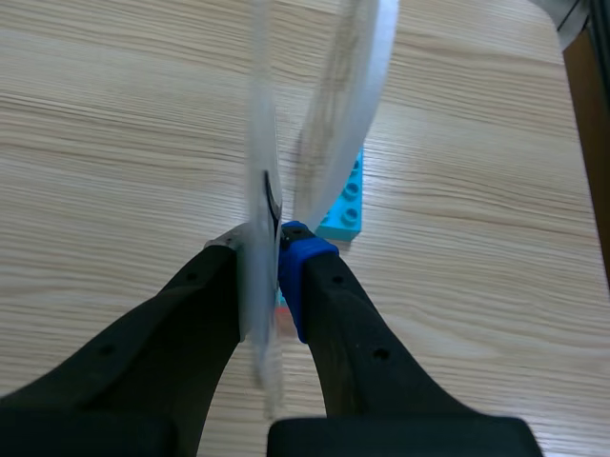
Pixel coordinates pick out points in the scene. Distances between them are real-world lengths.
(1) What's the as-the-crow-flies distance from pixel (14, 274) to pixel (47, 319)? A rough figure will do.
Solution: 31 millimeters
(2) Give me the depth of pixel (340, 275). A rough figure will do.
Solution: 94 millimeters
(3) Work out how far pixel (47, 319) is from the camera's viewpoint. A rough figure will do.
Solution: 191 millimeters
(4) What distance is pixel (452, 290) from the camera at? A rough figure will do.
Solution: 237 millimeters
